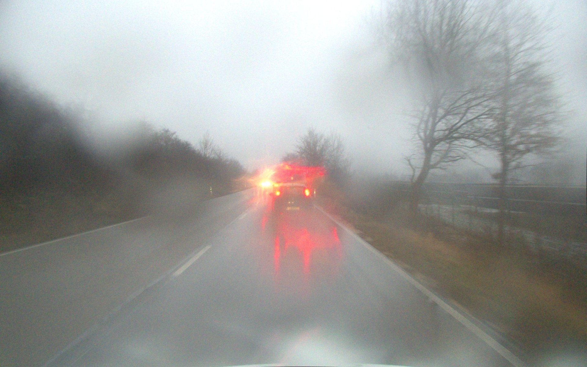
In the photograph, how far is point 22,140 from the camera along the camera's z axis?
2035 cm

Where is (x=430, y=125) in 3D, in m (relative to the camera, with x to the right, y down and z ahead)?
(7.46, -2.96, 27.78)

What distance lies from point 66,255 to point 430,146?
2132 centimetres

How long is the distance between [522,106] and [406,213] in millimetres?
11384

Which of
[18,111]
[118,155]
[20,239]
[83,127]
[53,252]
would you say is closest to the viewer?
[53,252]

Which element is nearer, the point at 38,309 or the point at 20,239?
the point at 38,309

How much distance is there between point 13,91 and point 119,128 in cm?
1232

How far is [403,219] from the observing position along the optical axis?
91.4 feet

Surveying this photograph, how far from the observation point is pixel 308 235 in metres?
18.5

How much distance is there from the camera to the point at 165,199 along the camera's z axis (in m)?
36.7

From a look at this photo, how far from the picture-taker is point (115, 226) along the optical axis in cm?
1646

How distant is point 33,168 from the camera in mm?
20187

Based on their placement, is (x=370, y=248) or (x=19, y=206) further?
(x=19, y=206)

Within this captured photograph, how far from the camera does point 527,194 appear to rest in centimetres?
1400

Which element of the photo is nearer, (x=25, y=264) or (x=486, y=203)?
(x=25, y=264)

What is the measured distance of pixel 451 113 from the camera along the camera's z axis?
2317cm

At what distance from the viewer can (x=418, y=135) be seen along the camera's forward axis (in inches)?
1025

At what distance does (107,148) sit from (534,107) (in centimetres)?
2215

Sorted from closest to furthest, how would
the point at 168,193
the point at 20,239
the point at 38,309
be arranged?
the point at 38,309 < the point at 20,239 < the point at 168,193

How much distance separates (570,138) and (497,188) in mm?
3015

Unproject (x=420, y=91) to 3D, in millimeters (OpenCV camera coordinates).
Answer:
(5922, -4127, 24000)

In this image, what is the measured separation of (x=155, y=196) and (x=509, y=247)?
2555 centimetres

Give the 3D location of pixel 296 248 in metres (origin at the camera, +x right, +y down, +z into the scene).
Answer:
(-0.07, 2.44, 18.51)
